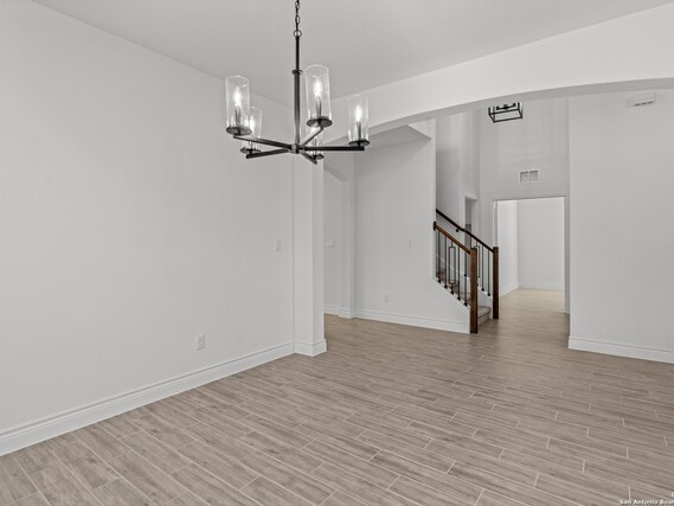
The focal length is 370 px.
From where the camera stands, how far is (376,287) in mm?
6276

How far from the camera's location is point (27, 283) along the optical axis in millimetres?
2418

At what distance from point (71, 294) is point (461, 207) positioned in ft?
19.2

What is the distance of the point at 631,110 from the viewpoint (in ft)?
13.6

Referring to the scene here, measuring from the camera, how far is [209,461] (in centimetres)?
222

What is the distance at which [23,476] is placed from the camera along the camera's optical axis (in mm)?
2099

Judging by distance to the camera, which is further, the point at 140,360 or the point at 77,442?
the point at 140,360

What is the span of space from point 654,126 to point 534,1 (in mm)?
2786

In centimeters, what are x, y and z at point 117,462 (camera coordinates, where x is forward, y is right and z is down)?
(222, -130, 125)

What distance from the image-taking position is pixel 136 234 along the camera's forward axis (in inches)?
117

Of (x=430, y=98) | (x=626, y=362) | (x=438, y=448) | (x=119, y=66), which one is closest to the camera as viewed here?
(x=438, y=448)

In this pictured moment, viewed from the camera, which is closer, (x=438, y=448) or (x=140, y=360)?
(x=438, y=448)

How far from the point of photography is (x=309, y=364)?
13.2ft

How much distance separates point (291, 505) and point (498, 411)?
69.5 inches

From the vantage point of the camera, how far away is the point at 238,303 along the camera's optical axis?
3.78m

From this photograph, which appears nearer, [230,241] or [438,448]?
[438,448]

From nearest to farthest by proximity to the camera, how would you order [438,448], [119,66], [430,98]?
[438,448] < [119,66] < [430,98]

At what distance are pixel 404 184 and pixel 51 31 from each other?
15.0 feet

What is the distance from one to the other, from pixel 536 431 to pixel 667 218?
10.2 ft

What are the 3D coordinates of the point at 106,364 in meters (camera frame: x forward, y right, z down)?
(2.80, -1.73, 0.83)

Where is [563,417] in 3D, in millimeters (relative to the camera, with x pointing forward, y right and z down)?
(2716, 1673, 1216)

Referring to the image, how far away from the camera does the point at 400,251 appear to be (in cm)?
597

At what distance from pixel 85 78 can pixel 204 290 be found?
73.6 inches
